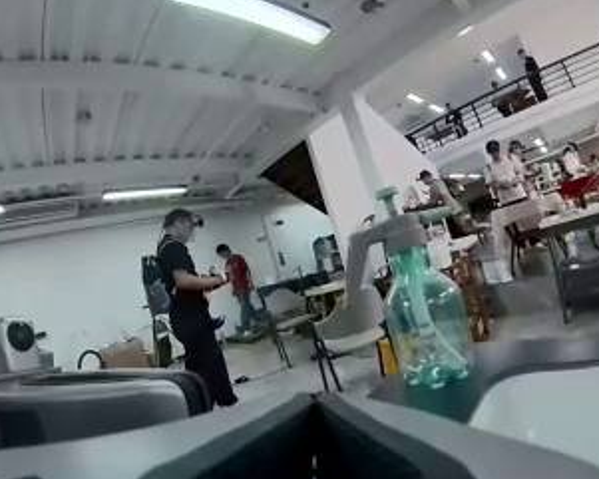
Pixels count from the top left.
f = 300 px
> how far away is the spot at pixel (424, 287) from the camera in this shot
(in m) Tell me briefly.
About 0.43 m from the camera.
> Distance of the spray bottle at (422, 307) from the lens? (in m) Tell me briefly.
It's 0.43 m away.
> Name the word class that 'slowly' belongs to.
adverb
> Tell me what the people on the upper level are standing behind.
They are standing behind a dark railing.
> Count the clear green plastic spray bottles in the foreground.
There is one clear green spray bottle.
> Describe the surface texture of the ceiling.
ridged, with long parallel lines
